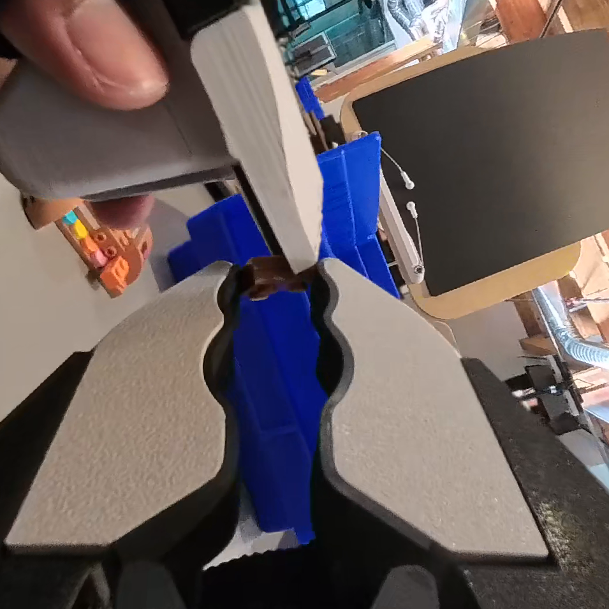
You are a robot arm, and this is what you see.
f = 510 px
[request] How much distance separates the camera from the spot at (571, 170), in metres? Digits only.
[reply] 0.727
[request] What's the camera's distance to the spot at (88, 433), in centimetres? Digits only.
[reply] 7.6
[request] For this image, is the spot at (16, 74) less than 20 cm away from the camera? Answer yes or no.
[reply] yes
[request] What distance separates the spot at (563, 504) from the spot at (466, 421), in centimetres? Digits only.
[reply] 1.7
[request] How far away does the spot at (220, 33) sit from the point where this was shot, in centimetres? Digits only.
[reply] 8.9
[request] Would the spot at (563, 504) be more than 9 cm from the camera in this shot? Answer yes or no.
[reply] no
